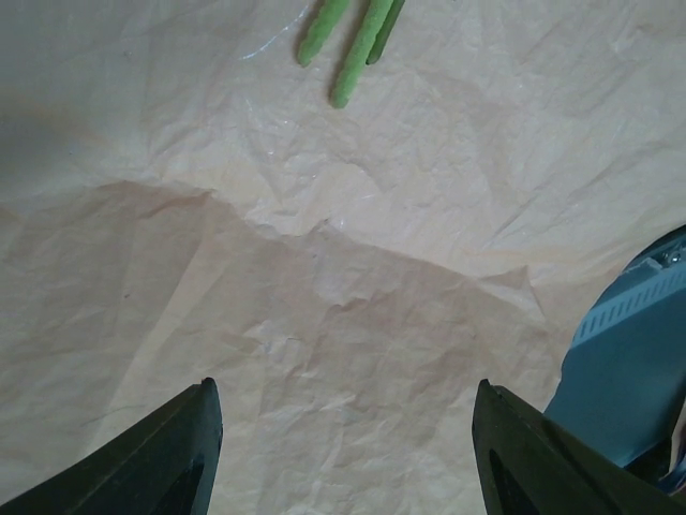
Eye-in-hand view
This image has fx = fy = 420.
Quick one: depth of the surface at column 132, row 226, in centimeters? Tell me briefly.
Roughly 15.8 centimeters from the viewpoint.
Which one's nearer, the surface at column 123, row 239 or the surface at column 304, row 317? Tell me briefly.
It looks like the surface at column 123, row 239 is nearer.
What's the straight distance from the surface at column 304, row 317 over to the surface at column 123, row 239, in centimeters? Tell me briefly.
roughly 9.3 centimeters
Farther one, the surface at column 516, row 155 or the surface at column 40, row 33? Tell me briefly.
The surface at column 516, row 155, by depth.
